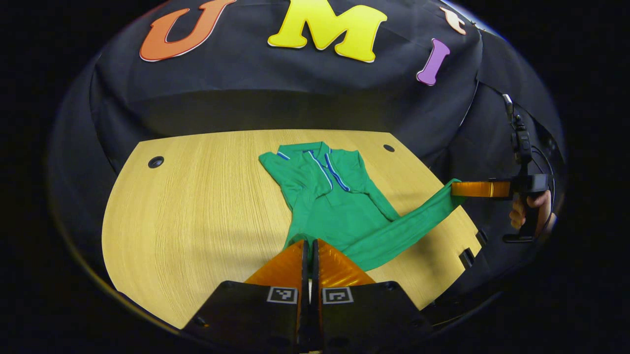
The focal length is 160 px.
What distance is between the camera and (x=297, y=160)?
0.422m

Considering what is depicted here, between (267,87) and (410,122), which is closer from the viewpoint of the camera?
(267,87)

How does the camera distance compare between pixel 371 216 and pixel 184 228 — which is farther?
pixel 371 216

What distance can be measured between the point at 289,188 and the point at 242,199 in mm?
109

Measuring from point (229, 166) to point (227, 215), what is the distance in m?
0.164

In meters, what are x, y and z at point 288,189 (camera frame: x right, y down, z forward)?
(-0.057, 0.024, 0.352)

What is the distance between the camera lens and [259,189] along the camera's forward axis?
0.345m

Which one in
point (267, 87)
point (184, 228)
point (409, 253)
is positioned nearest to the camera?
point (184, 228)

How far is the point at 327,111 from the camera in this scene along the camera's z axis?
1.622 ft

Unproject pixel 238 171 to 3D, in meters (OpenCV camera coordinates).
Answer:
(-0.191, -0.024, 0.370)

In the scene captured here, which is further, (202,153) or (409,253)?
(202,153)

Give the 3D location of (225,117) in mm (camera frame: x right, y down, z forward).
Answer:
(-273, -219, 399)

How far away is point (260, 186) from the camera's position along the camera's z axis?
0.351m

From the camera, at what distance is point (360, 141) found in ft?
1.843

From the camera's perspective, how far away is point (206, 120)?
1.231 ft

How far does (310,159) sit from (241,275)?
0.356 metres

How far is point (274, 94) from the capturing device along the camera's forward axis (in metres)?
0.388

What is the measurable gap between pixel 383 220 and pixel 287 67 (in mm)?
516

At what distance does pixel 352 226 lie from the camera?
31.3 cm

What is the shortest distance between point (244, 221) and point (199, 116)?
0.388 m

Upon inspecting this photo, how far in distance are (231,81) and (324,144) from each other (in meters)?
0.366

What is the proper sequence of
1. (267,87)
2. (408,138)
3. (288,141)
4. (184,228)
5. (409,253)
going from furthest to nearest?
(408,138) → (288,141) → (267,87) → (409,253) → (184,228)

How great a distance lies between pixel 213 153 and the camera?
0.398 meters
